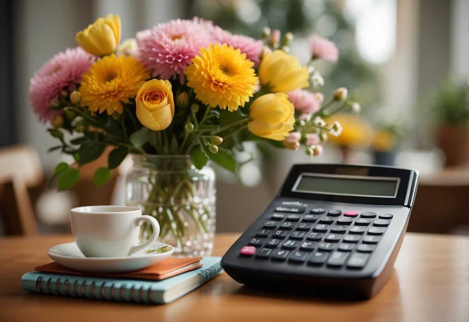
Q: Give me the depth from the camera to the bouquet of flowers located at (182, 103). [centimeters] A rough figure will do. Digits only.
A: 95
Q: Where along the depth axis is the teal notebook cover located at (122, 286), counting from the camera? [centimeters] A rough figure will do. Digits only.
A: 81
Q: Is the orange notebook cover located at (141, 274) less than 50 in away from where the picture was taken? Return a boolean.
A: True
